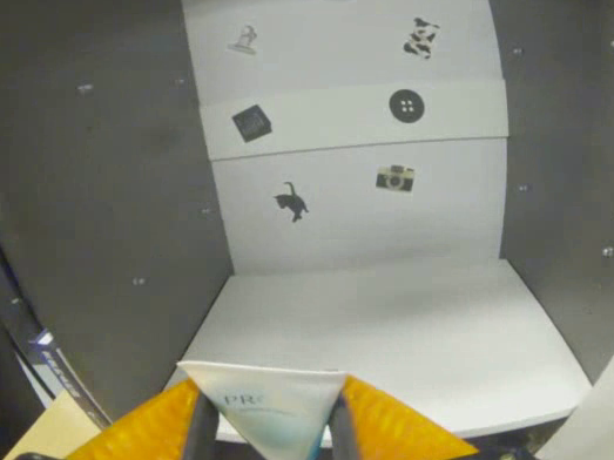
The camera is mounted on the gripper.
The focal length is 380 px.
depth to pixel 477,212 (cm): 43.4
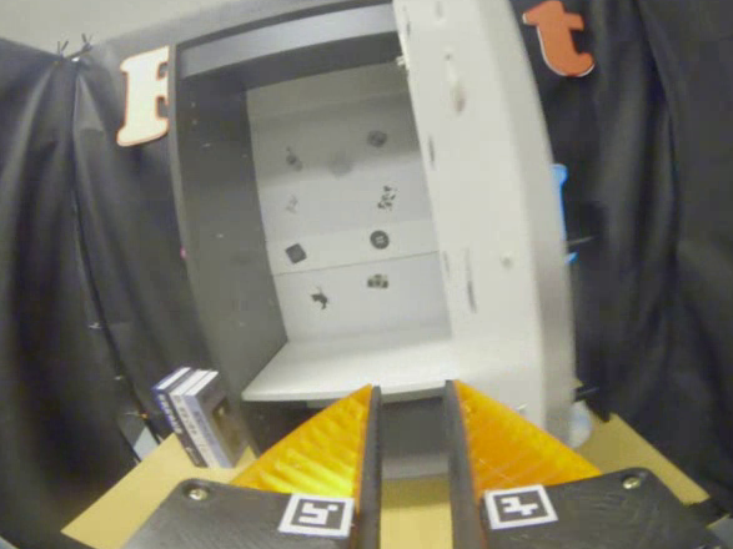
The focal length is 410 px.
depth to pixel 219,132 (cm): 63.6
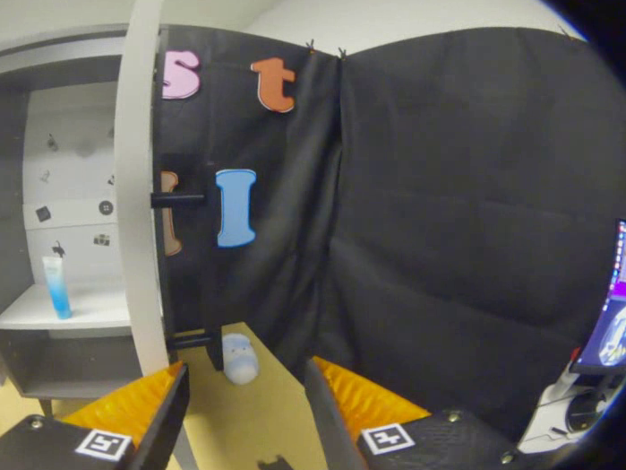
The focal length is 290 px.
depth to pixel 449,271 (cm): 79.4
